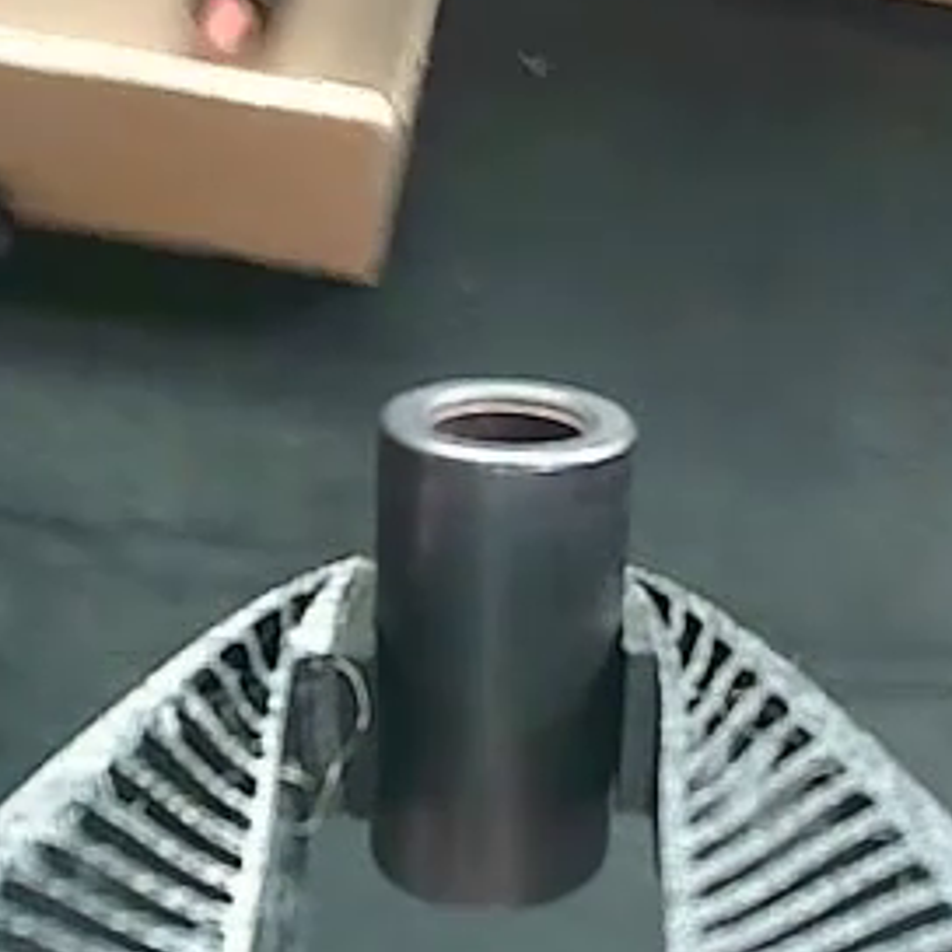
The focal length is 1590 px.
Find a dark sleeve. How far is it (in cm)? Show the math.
Position in the image: (505, 586)
Edges: (376, 631), (627, 655)
Size in pixels = sqrt((627 - 376)^2 + (655 - 631)^2) = 252 px
Actual size: about 1.9 cm
Depth = focal length * actual size / size in pixels = 1590 * 1.9 / 252 = 12.0 cm
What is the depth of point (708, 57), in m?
0.386
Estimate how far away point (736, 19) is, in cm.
39.8
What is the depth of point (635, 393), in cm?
30.8
